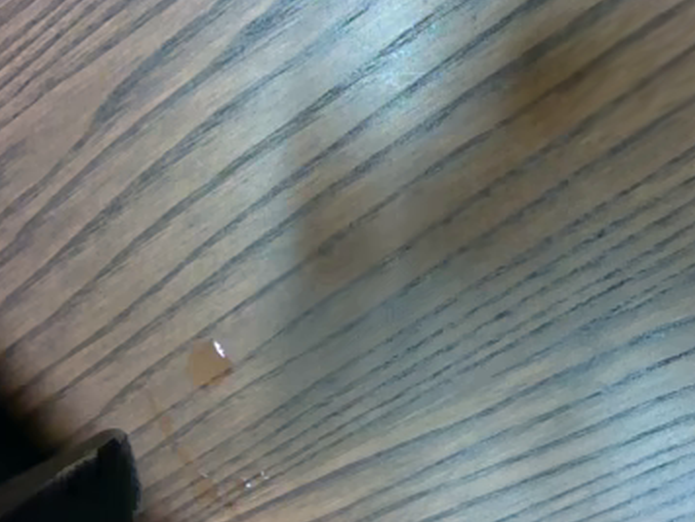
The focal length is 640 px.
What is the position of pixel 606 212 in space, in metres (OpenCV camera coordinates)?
(0.064, -0.012, 0.149)

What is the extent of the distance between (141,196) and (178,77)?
0.108 feet

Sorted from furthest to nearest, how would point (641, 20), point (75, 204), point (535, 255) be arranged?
point (75, 204)
point (535, 255)
point (641, 20)

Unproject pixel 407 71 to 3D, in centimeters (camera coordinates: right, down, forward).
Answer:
(1.4, -4.5, 14.7)

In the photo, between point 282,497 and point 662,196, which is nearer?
point 662,196

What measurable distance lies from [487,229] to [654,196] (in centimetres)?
4.2

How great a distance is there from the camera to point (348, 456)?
187mm

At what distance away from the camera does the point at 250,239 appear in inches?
6.69

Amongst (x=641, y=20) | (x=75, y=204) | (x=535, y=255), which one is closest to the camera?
(x=641, y=20)

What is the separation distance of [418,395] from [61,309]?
0.334 ft

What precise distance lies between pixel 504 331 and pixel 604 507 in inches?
2.48

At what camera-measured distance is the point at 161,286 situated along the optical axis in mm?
180

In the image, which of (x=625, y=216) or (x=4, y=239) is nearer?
(x=625, y=216)

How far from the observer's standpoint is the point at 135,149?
168 millimetres

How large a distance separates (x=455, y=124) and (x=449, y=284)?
4.1cm

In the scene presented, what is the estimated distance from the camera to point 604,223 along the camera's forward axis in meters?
0.150

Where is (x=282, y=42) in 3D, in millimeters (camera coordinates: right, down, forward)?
(-15, -52, 151)

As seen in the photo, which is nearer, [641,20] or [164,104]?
[641,20]

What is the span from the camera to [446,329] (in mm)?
168

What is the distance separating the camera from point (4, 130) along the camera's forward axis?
173 mm

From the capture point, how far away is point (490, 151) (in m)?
0.150

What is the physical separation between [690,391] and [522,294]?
54mm

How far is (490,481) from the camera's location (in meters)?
0.181
